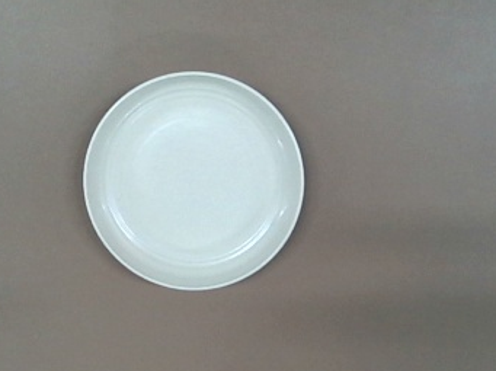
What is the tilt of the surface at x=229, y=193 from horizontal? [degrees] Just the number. 1
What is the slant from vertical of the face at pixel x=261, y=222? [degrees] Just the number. 66
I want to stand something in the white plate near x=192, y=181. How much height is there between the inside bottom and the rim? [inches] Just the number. 0.7
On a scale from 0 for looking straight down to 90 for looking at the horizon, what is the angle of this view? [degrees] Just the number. 10
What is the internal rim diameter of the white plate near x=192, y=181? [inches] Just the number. 7.4
